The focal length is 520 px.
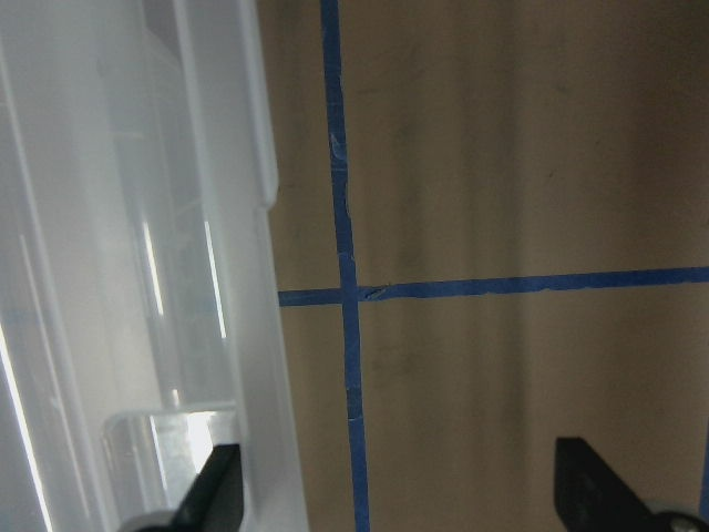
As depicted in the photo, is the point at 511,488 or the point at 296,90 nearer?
the point at 296,90

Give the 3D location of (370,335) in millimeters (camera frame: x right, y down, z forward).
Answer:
(9, 44, 324)

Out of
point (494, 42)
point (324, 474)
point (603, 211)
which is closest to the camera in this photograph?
point (494, 42)

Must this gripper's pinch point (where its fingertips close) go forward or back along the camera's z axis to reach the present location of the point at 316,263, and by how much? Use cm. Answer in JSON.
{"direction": "forward", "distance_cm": 15.4}

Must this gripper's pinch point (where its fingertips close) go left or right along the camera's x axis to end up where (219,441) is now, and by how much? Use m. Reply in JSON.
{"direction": "left", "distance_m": 0.090}

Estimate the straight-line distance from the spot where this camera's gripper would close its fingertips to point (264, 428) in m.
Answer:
0.050

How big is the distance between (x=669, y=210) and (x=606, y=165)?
4.8 centimetres

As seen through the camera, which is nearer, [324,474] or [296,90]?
[296,90]

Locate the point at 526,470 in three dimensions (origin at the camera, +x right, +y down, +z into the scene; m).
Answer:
(0.114, 0.138, 0.347)

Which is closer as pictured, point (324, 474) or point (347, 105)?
point (347, 105)

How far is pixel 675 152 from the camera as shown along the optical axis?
30.0cm

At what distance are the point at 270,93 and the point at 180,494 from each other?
0.237 metres

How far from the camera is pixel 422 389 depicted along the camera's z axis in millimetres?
333

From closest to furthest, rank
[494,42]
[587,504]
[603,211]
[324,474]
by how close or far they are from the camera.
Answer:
[587,504], [494,42], [603,211], [324,474]

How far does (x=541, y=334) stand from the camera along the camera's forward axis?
32.5 centimetres

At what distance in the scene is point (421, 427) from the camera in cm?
33.9

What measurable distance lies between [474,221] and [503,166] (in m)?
0.035

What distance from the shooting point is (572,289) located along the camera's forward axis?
0.318m

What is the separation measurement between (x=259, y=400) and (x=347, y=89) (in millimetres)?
186

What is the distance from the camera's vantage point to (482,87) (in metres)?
0.292

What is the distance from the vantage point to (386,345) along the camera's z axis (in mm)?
326

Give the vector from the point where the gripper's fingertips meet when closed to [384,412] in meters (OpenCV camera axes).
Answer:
(0.007, 0.038, 0.176)

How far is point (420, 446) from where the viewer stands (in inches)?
13.46

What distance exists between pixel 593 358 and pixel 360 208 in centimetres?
17.7

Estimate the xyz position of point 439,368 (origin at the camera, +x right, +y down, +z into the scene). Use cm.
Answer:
(5.3, 6.6, 33.0)

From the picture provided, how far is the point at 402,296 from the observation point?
0.319 meters

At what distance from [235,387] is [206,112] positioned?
3.67 inches
